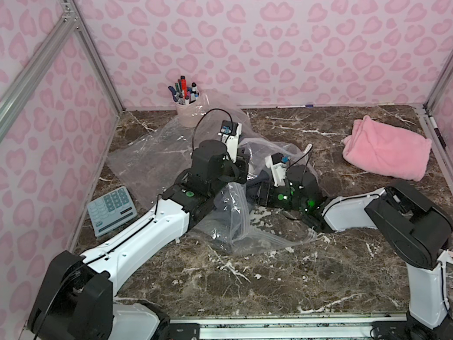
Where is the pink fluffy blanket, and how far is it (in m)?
(379, 148), 1.062 m
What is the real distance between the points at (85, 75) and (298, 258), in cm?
87.5
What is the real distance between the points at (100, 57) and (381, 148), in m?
0.979
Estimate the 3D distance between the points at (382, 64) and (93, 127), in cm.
102.0
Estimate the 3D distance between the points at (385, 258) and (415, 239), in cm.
40.7
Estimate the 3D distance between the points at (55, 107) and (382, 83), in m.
1.073
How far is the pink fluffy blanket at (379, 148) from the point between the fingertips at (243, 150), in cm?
48.8
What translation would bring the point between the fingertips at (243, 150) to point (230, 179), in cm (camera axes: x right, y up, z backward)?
-2.0, -5.4, 15.7
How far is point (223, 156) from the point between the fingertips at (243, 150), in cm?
20.4
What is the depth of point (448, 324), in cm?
66.0
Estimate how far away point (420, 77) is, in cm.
118.1
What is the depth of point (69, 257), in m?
0.446
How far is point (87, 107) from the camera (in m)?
1.085
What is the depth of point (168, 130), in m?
1.067
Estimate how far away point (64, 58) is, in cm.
94.7
